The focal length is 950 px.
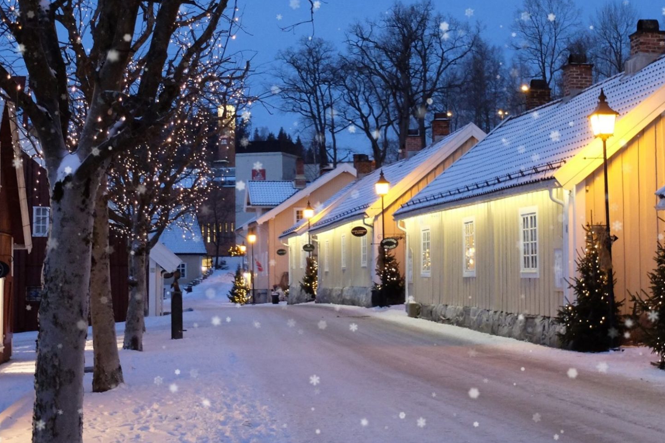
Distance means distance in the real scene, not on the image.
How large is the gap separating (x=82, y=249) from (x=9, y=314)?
668 inches

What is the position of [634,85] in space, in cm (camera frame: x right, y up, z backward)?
(622, 281, -1946)

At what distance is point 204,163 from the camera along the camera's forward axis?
22158 millimetres

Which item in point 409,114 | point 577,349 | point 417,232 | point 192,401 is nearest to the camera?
point 192,401

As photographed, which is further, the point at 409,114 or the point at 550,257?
the point at 409,114

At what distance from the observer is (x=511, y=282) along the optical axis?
20541 mm

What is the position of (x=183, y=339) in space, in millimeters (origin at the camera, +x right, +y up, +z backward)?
(-3497, -2750, -22326)

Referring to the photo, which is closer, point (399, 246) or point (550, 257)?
point (550, 257)

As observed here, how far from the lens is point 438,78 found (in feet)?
156

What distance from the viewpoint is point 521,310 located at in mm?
19844

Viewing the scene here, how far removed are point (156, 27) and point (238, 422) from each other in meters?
4.56

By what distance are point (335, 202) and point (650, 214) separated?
29.1 m

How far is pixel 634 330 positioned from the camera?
55.1ft

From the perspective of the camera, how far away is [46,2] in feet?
24.1

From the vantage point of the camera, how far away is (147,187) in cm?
1921

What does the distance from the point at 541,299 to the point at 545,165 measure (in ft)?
8.61

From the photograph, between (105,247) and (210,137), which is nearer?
(105,247)

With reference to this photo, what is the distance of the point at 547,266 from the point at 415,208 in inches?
366

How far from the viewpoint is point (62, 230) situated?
6870mm

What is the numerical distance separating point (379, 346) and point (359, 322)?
23.8ft

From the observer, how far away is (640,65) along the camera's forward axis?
20.5 m

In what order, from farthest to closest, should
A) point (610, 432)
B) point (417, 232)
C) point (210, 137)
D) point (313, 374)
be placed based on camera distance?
point (417, 232)
point (210, 137)
point (313, 374)
point (610, 432)

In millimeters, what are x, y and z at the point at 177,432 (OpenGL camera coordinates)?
(-1551, -2108, -9537)
